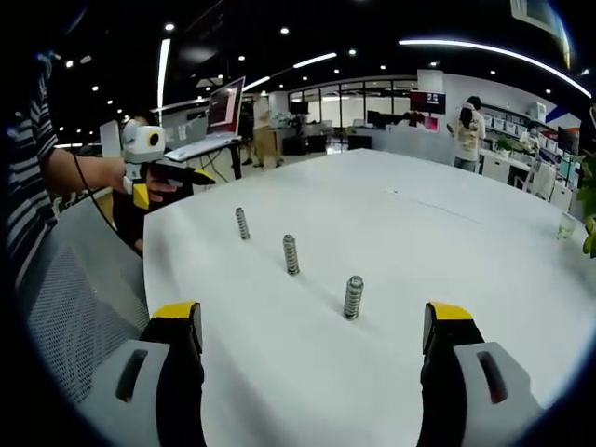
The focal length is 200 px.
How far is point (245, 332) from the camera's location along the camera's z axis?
0.178 metres

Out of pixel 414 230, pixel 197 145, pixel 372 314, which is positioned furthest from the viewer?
pixel 197 145

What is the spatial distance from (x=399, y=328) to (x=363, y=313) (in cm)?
4.5

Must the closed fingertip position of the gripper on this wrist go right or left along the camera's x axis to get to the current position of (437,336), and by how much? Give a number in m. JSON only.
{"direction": "right", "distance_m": 0.043}

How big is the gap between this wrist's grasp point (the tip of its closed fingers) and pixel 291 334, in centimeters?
7.7

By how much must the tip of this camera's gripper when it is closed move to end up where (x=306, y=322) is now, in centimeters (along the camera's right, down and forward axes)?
(-0.4, 4.6, 6.3)

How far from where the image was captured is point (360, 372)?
0.432 ft

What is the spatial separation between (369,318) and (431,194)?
0.449 meters

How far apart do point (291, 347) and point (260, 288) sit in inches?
3.73

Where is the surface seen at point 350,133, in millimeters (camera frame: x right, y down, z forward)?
(1174, -2305, 4803)

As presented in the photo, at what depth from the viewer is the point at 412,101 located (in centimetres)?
266.3

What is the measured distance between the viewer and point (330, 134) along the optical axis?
5338 mm

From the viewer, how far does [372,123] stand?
4508 mm

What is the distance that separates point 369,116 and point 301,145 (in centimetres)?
200.8

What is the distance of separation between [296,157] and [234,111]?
433.7 centimetres

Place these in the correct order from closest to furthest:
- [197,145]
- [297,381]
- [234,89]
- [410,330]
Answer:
[297,381], [410,330], [234,89], [197,145]

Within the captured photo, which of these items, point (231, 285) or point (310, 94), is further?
point (310, 94)

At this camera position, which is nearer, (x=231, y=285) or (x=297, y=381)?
(x=297, y=381)

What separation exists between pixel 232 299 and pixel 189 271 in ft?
0.343

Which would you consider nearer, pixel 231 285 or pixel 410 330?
pixel 410 330

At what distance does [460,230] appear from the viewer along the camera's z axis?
31.0cm

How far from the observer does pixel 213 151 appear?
61.8cm

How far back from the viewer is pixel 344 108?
5.339 m

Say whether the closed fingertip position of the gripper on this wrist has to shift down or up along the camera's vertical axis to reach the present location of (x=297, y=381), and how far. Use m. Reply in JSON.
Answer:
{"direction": "down", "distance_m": 0.079}

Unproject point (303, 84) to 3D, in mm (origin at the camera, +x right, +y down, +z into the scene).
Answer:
(-105, -4415, 5313)

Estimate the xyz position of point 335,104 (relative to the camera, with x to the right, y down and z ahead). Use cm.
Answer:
(90.7, -357.7, 532.1)

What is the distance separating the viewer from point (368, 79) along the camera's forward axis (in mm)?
4663
